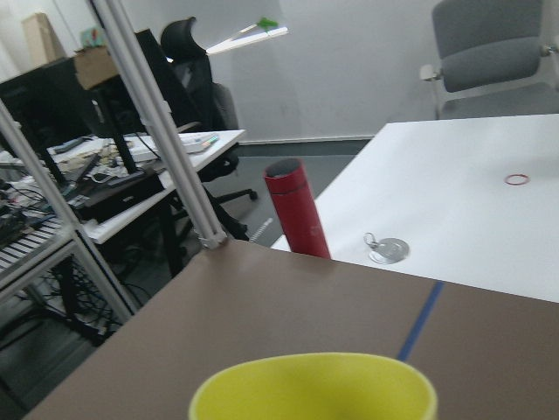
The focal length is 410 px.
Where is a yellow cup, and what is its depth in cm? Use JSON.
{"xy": [315, 385], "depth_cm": 16.5}
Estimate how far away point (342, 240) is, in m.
0.756
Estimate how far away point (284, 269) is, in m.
0.608
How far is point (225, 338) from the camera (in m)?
0.531
